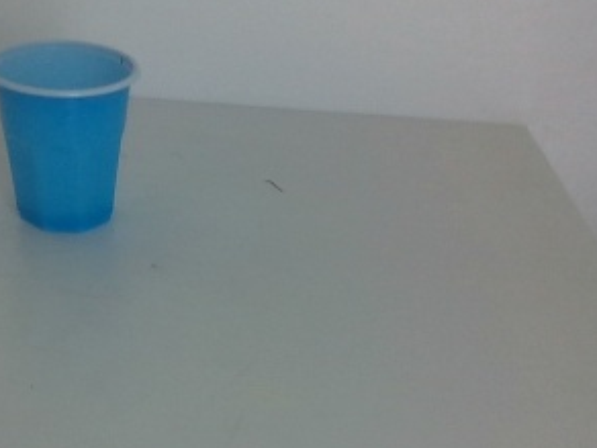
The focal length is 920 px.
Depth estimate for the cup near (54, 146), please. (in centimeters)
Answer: About 44.5 cm.
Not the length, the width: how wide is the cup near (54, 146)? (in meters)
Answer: About 0.056 m.
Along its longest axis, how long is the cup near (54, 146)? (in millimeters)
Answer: About 97 mm.
